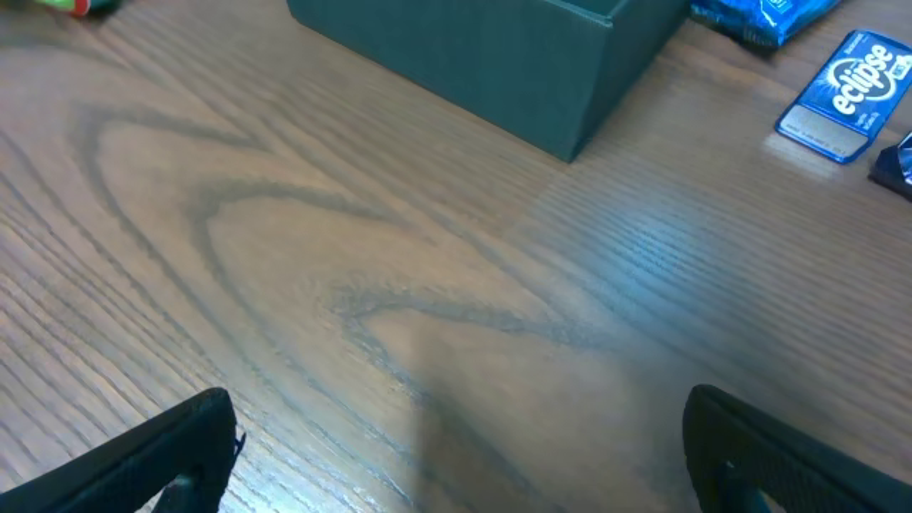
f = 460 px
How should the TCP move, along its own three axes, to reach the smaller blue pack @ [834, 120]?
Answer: Right: 18.5 cm, up: 3.8 cm, forward: 16.0 cm
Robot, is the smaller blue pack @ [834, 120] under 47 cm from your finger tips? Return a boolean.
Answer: True
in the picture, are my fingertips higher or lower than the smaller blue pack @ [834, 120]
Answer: Lower
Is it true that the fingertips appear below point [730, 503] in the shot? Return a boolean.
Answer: False
